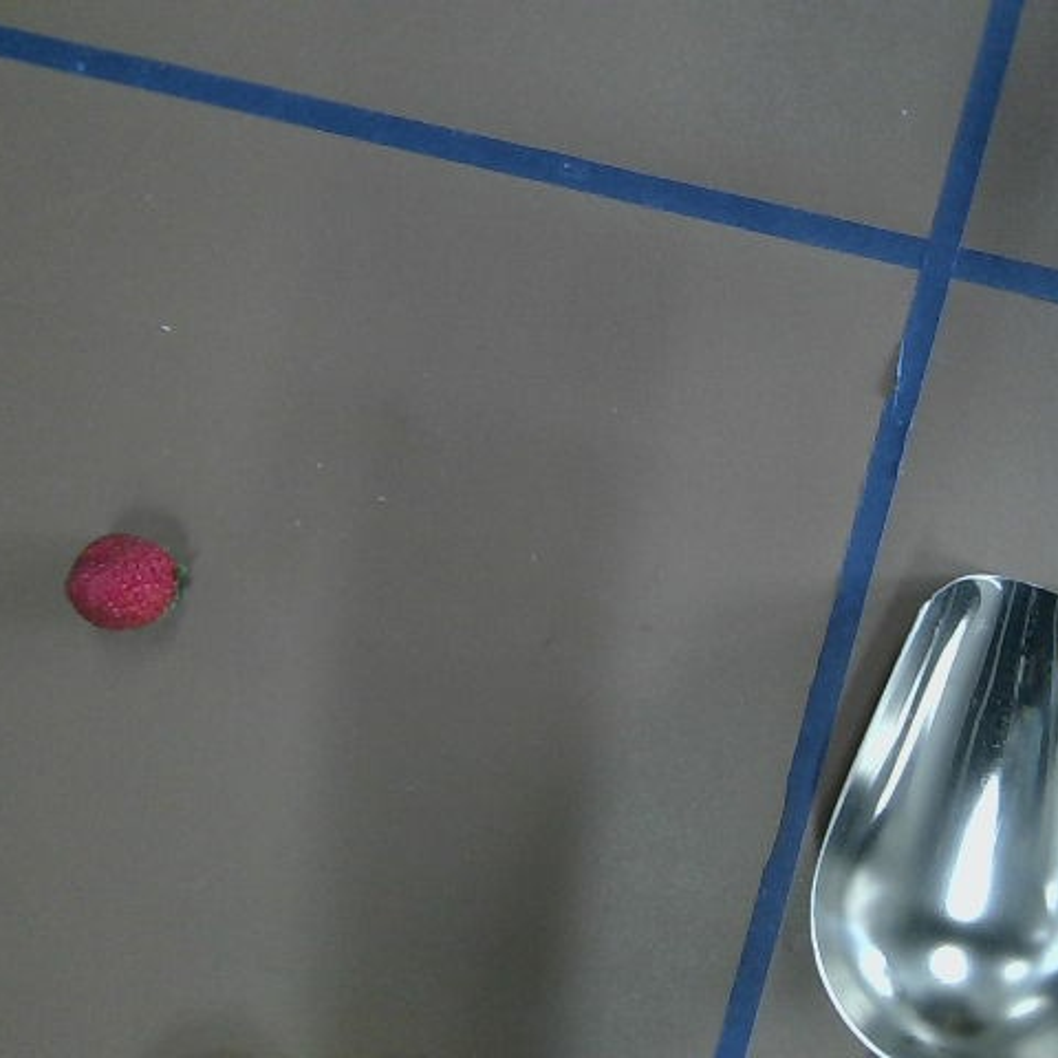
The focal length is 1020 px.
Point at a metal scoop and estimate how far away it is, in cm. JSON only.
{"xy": [984, 860], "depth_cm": 31.4}
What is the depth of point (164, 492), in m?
0.34
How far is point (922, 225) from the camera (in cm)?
32.3
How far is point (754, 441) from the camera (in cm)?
33.0
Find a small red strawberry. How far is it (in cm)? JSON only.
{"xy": [126, 583], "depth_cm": 32.2}
